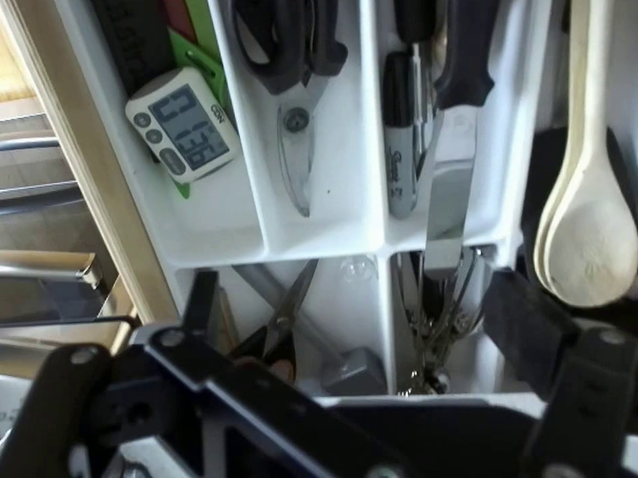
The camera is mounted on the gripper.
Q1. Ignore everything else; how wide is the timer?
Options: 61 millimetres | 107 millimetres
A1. 61 millimetres

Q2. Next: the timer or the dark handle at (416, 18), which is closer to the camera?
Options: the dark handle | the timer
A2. the dark handle

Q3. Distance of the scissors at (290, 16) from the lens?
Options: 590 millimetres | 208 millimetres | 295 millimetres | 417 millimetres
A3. 295 millimetres

